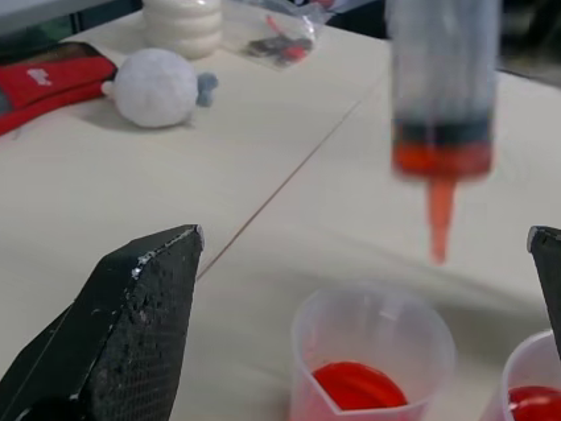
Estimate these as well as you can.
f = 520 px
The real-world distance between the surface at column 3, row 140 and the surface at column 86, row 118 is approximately 8 centimetres.
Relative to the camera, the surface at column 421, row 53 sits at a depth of 17 centimetres.
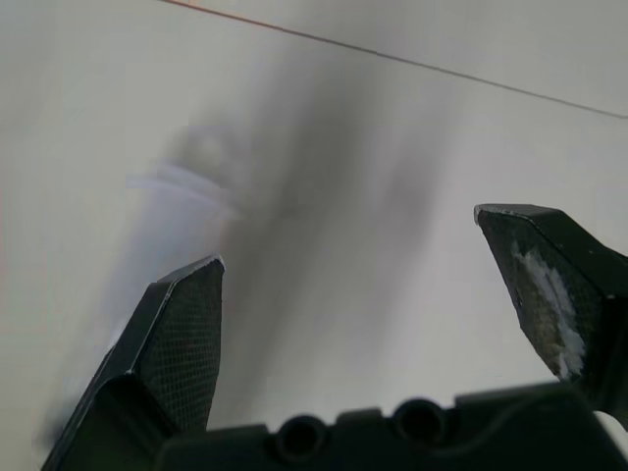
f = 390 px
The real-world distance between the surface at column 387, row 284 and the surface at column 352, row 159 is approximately 7 centimetres.
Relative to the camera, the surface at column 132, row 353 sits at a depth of 6 centimetres.
